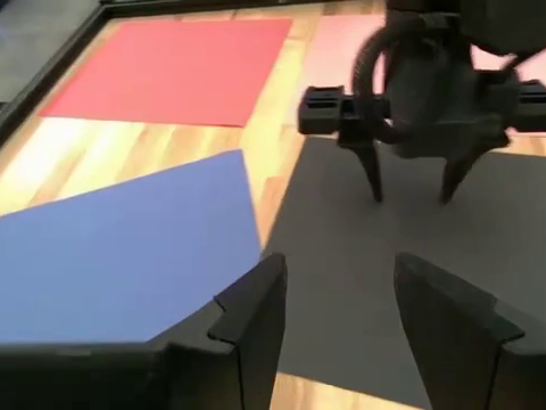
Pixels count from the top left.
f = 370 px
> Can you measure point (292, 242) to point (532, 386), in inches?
11.0 inches
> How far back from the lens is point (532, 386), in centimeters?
4.8 centimeters
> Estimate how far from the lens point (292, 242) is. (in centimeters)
32.6 centimeters
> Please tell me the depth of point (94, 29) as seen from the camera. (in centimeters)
65.4 centimeters
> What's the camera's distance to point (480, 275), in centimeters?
26.9 centimeters
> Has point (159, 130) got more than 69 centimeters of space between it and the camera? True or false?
False
